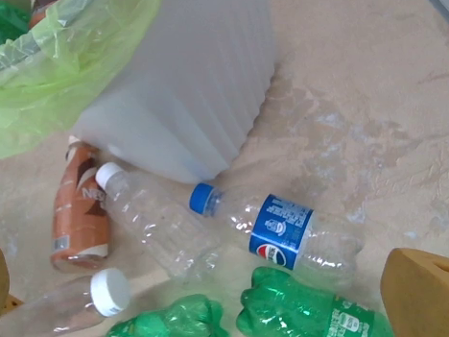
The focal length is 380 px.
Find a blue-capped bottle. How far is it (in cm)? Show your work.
Pixel: (314, 244)
Endpoints: (190, 205), (355, 261)
Size in the image = sqrt((355 - 190)**2 + (261 - 205)**2) = 174 px
Actual size ~ 15.2 cm
Distance from the camera = focal length * actual size / size in the image = 380 * 15.2 / 174 = 33.2 cm
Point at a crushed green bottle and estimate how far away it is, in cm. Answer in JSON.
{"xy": [316, 325], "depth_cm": 28.6}
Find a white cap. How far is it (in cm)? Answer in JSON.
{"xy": [105, 300], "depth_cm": 32.1}
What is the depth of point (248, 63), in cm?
32.3
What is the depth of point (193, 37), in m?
0.222
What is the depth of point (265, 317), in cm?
30.5
